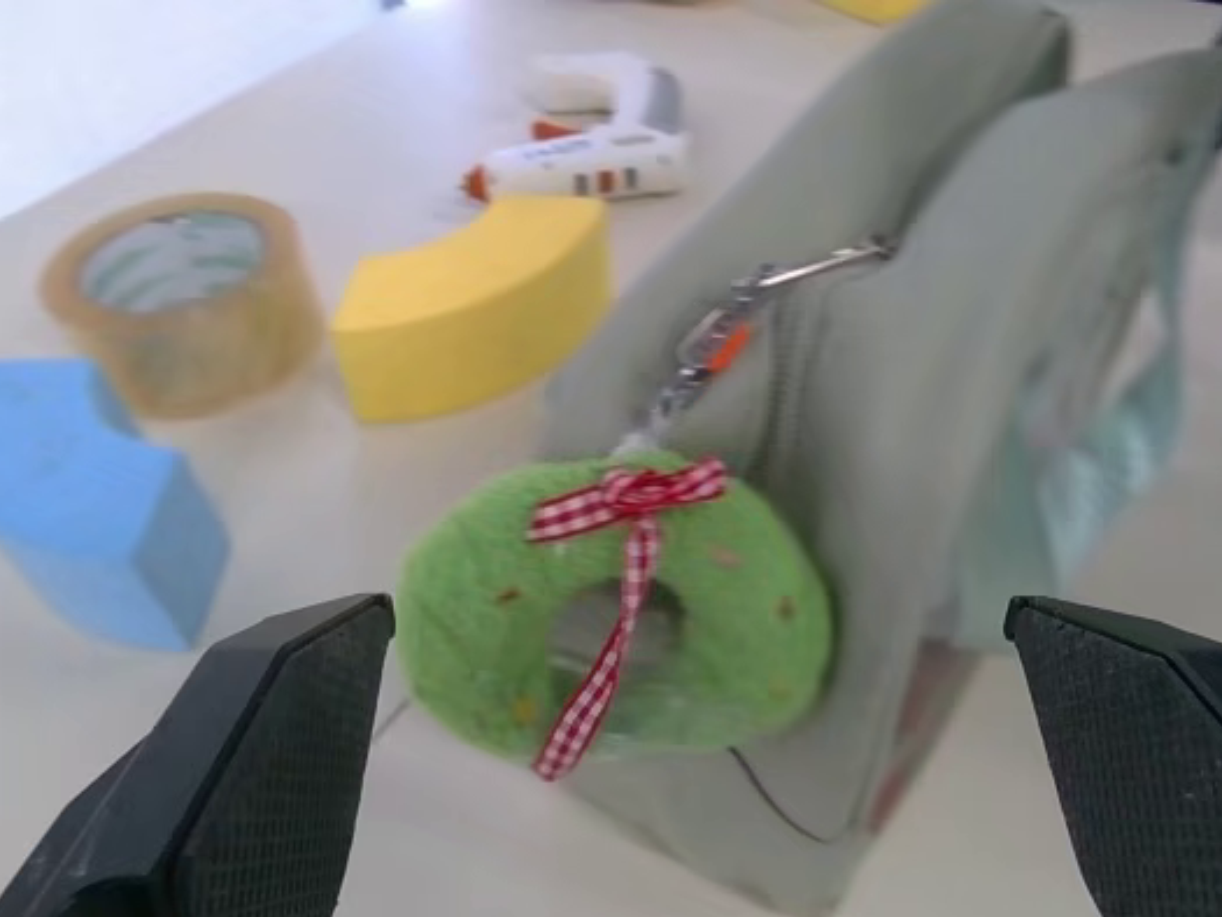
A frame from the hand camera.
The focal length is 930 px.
Which way would a fan aimed from the curved yellow sponge at the green plush keychain push the air, left or right as seen by the camera?
right

Working up from the photo's lower edge, would the curved yellow sponge be met later than the white glue gun?
no

Between the claim that the curved yellow sponge is further left than the green plush keychain and the claim that the green plush keychain is further left than the curved yellow sponge, which is correct, the first claim or the second claim?
the first claim

Turn the image a quarter turn anticlockwise: which of the curved yellow sponge or the white glue gun is then nearer the left-hand edge?
the white glue gun

